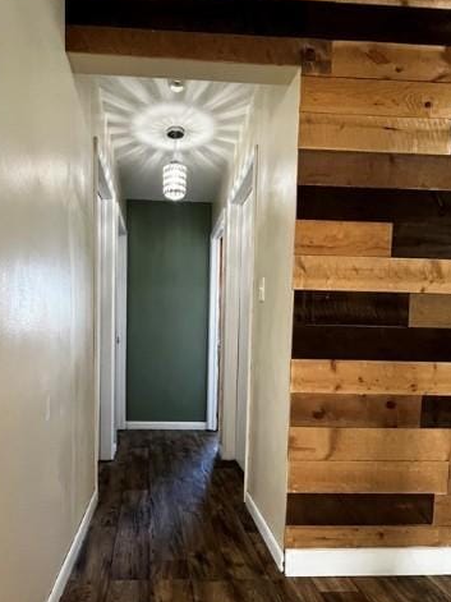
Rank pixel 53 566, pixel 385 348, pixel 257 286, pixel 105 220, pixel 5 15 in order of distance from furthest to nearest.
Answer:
pixel 105 220
pixel 257 286
pixel 385 348
pixel 53 566
pixel 5 15

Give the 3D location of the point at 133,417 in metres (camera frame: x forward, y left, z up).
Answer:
(4.73, 0.99, -1.26)

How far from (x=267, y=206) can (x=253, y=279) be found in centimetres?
45

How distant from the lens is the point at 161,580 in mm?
1777

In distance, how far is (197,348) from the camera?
16.1ft

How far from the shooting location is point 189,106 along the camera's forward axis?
309 cm

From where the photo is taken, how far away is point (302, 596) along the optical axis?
1.76 metres

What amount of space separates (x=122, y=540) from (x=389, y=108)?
2.31 meters

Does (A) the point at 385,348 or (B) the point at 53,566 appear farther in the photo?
(A) the point at 385,348

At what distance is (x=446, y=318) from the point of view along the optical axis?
2133mm

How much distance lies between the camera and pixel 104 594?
64.7 inches

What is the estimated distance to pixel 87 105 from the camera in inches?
94.6

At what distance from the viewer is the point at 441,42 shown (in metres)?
2.24

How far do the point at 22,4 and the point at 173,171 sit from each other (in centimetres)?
222

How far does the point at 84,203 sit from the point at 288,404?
136cm

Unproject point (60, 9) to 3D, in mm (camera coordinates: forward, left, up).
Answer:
(1897, 647, 1102)

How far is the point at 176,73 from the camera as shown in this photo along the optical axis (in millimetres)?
2137

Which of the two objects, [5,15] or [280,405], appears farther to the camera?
[280,405]

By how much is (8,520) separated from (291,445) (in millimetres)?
1242

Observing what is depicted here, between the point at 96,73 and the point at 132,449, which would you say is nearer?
the point at 96,73

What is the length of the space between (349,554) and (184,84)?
8.58 feet

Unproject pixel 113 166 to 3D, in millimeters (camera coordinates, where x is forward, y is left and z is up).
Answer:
(3622, 874, 996)

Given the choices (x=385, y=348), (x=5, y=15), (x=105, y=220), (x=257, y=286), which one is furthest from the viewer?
(x=105, y=220)
